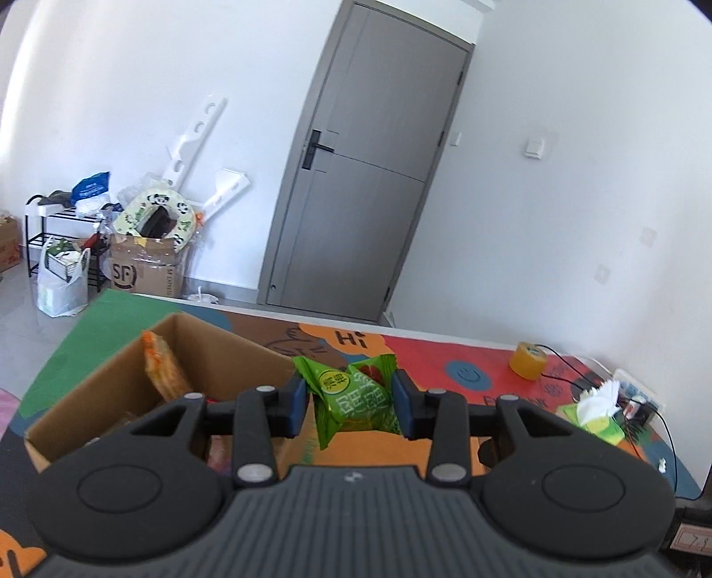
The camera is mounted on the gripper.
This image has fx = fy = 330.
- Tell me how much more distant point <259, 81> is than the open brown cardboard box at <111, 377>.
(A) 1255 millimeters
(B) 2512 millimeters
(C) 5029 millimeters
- (A)
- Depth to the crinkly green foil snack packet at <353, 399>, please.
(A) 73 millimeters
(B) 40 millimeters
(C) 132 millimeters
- (C)
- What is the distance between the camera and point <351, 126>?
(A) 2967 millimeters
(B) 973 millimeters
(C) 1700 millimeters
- (C)
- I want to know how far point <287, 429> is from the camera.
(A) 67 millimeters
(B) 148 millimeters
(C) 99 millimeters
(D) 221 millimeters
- (C)
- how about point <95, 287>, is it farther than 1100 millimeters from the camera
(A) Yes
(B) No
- (A)
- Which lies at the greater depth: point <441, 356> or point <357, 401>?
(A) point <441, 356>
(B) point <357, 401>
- (A)
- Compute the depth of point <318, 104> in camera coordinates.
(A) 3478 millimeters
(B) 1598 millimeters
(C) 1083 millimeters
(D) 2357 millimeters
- (B)
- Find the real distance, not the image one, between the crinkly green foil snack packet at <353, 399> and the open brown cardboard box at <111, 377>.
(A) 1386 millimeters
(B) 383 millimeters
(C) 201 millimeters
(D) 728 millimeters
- (C)
